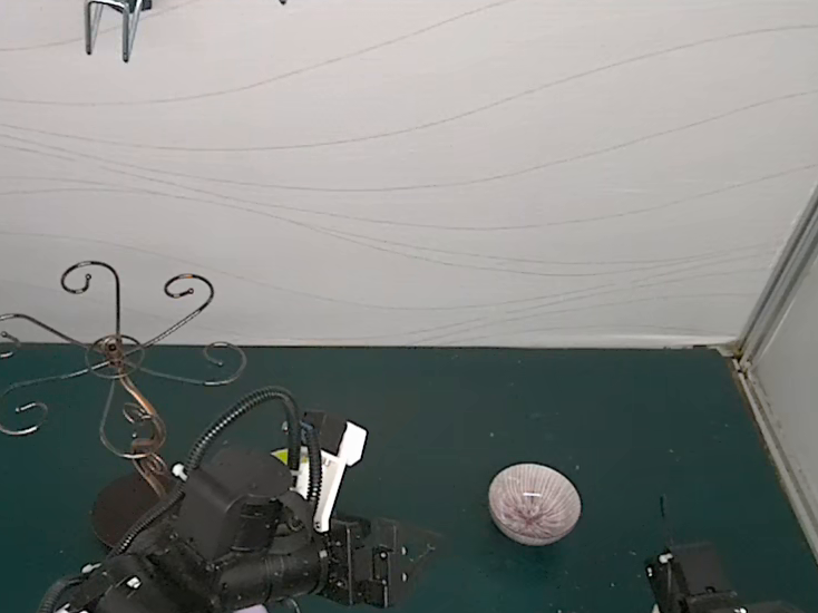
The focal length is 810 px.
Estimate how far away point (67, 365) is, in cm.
79.3
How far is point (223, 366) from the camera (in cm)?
77.7
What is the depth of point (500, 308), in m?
1.224
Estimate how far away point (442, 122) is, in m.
0.987
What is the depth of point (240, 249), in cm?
113.4
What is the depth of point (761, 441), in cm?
113.7
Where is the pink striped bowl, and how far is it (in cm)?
(538, 504), 104.6 cm
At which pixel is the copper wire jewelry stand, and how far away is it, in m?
(195, 533), 0.549 m
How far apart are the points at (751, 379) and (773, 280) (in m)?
0.177
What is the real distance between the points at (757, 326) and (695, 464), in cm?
27.0
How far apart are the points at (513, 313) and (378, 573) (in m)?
0.708
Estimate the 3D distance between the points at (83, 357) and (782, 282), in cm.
95.5
